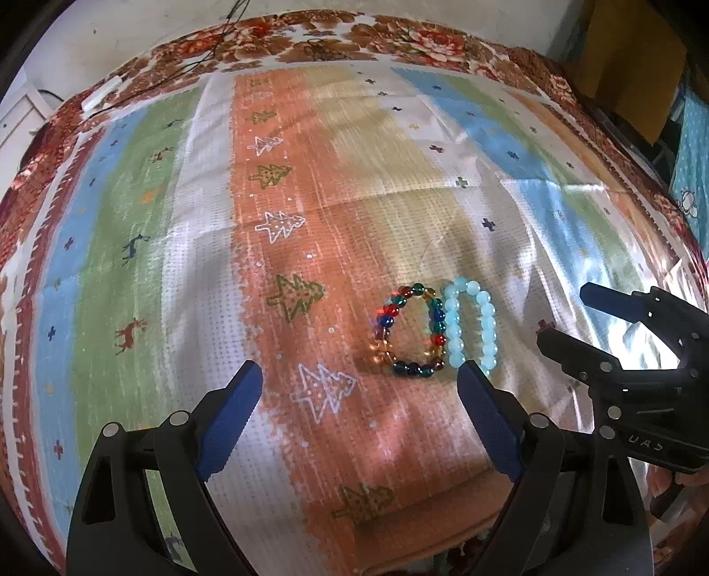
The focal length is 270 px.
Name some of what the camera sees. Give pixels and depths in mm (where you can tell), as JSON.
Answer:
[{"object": "pale blue bracelet", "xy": [472, 325]}, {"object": "striped cloth", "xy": [283, 247], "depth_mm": 206}, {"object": "multicoloured bracelet", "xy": [409, 330]}, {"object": "red floral bedspread", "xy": [399, 40]}]

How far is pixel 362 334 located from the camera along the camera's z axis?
184mm

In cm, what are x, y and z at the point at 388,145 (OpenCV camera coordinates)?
(3.4, -16.9, 27.8)

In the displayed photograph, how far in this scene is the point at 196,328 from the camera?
0.542ft

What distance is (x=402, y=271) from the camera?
20.9cm

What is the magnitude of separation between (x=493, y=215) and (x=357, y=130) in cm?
18.6

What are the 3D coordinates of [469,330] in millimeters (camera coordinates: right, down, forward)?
(83, 29, 192)

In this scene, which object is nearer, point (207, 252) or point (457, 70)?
point (207, 252)

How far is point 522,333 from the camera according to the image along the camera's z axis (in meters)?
0.194

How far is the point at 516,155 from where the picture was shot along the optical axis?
31.7cm

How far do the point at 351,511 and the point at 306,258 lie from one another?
0.597 feet

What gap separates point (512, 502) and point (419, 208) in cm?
23.4

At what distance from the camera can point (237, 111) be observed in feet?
0.964

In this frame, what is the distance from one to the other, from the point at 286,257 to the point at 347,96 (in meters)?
0.299

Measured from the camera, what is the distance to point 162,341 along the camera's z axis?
6.15 inches

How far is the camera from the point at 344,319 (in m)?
0.187

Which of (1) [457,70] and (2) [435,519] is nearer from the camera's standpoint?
(2) [435,519]
